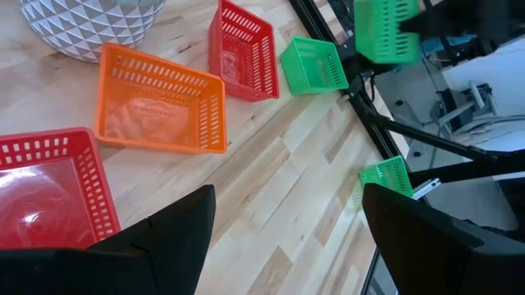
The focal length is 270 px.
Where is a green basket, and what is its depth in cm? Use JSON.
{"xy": [310, 61], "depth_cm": 63.5}
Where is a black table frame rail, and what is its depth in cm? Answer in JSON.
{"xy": [493, 163], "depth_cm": 62.2}
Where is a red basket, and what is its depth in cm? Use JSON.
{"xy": [243, 62], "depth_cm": 50.9}
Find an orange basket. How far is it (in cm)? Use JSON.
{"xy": [161, 106], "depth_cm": 37.4}
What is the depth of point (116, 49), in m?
0.296
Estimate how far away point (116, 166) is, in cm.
31.9
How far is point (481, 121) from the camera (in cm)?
263.6
